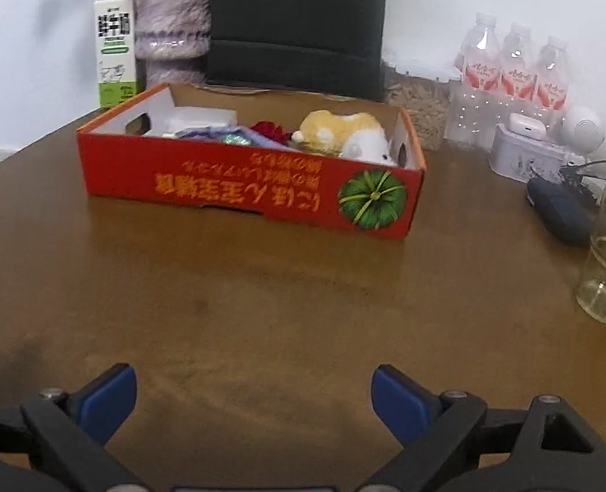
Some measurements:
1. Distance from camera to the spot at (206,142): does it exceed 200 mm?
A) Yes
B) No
A) Yes
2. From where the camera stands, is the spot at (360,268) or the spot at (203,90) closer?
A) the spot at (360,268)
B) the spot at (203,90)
A) the spot at (360,268)
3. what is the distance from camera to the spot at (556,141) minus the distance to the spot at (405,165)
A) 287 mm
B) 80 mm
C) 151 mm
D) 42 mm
C) 151 mm
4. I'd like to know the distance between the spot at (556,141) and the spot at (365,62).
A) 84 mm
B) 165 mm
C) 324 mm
C) 324 mm
